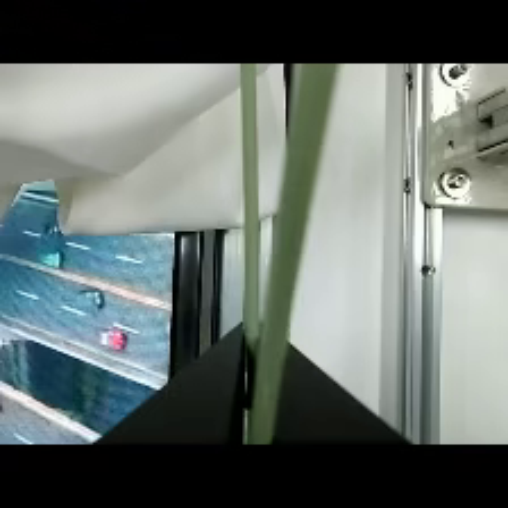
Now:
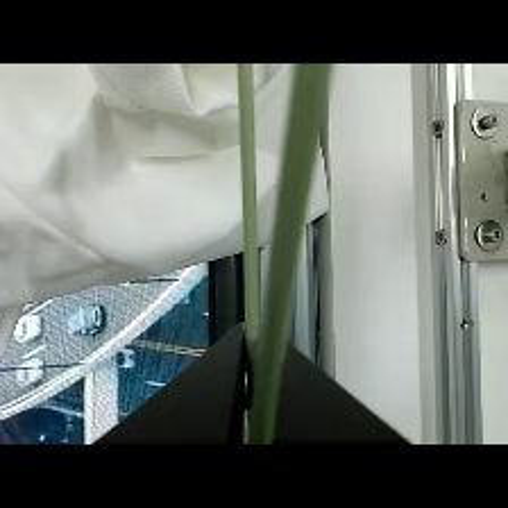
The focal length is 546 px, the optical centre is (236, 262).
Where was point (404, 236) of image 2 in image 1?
[369, 182]
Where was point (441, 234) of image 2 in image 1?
[407, 182]
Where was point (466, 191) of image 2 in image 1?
[431, 138]
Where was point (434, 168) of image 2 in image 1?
[404, 118]
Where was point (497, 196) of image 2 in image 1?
[466, 144]
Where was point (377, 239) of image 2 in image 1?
[340, 182]
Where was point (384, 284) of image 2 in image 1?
[345, 227]
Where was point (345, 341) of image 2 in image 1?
[301, 277]
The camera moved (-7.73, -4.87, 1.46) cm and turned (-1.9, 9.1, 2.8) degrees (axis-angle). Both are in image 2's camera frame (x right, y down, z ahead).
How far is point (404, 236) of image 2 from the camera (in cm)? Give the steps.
Same point in image 1: (369, 182)
Lens distortion: small
Corrected for the turn = (369, 182) rotated by (1.9, -9.1, -2.8) degrees = (276, 161)
Disparity in x = 276 − 404 = -128 px
Pixels from centre = 276 − 236 = 40 px
Depth = (focal length × move right − pixels from centre × move ahead) / disparity = (546 × (-7.73) − 40 × 1.46) / (-128) = (-4220.58 − 58.4) / (-128) = -4278.98 / (-128) = 33.4 cm
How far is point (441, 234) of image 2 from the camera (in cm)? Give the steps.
Same point in image 1: (407, 182)
Lens distortion: small
Corrected for the turn = (407, 182) rotated by (1.9, -9.1, -2.8) degrees = (312, 161)
Disparity in x = 312 − 441 = -129 px
Pixels from centre = 312 − 236 = 76 px
Depth = (focal length × move right − pixels from centre × move ahead) / disparity = (546 × (-7.73) − 76 × 1.46) / (-129) = (-4220.58 − 110.96) / (-129) = -4331.54 / (-129) = 33.6 cm
